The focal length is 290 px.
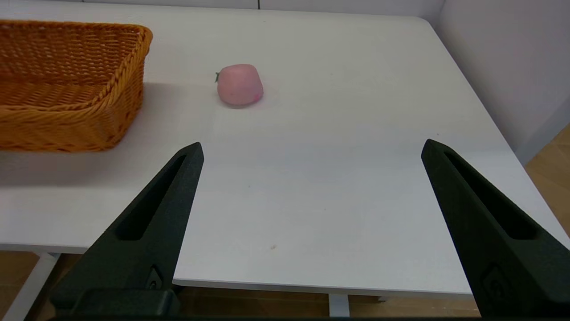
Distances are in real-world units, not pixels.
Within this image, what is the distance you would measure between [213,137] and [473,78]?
0.446 meters

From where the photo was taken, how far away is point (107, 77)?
16.46 inches

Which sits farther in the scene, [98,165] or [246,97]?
[246,97]

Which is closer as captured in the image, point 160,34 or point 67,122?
point 67,122

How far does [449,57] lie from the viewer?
0.528 metres

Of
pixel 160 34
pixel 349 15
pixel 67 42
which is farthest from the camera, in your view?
pixel 349 15

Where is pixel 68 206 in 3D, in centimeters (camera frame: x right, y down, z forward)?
(-21.9, 4.5, 28.8)

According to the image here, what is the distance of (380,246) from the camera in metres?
0.267

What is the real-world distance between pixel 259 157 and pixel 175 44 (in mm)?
337

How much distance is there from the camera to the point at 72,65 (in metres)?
0.408

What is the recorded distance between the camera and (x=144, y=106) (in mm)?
405

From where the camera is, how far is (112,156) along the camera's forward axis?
0.338m

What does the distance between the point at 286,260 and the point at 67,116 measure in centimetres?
25.3

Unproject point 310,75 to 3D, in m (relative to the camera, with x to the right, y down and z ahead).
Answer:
(0.040, -0.143, 0.472)

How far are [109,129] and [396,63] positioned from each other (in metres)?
0.457

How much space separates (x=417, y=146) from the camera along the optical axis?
36.1cm

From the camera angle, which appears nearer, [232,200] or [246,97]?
[232,200]

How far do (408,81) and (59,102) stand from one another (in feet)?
1.710

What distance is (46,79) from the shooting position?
1.380 ft

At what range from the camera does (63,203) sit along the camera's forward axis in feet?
0.957

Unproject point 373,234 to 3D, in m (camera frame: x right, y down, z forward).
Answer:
(0.084, 0.069, 0.275)

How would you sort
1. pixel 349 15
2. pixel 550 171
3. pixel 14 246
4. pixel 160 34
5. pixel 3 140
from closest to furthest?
pixel 14 246
pixel 3 140
pixel 160 34
pixel 349 15
pixel 550 171

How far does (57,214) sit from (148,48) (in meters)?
0.221
